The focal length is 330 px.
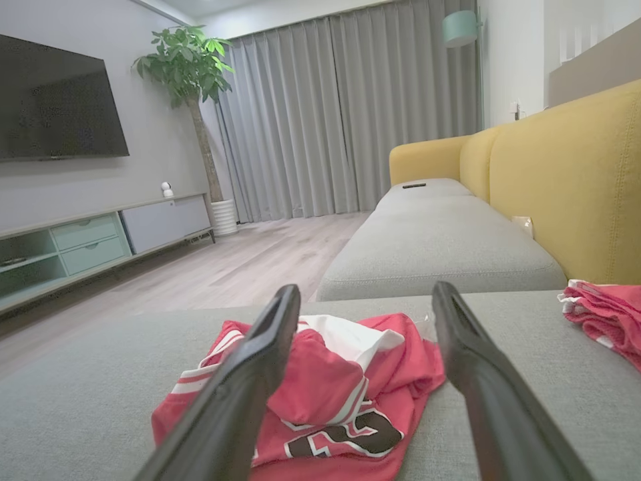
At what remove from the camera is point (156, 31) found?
340.4 centimetres

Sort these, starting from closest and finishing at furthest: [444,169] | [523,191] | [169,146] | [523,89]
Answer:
[523,191] → [523,89] → [444,169] → [169,146]

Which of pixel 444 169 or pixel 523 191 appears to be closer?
pixel 523 191

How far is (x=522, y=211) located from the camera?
39.24 inches

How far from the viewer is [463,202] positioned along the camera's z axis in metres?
1.31

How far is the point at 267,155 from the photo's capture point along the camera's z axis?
420.5 cm

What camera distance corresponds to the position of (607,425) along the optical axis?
203 mm

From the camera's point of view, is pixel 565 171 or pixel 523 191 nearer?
pixel 565 171

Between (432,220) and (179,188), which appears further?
(179,188)

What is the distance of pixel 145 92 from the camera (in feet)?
10.53

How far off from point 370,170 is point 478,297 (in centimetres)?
355.3

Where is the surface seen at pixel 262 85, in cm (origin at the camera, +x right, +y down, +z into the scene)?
(-65.2, -177.7, 403.4)

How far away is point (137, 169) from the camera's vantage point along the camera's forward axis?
10.024ft

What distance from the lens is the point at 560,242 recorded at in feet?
2.26

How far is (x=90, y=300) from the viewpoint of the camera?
2131mm

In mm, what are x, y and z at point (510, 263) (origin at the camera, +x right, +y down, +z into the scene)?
(403, 47, 654)

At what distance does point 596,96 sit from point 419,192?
1.22 m

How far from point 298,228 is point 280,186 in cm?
96.6

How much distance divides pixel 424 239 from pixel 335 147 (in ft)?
10.74

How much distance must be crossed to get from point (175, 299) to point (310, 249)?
3.226 ft

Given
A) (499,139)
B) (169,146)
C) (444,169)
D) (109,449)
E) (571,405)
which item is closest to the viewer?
(571,405)

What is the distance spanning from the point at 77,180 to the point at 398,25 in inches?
127.44

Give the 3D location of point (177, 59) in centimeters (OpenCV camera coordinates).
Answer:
(-127.0, -161.9, 322.0)
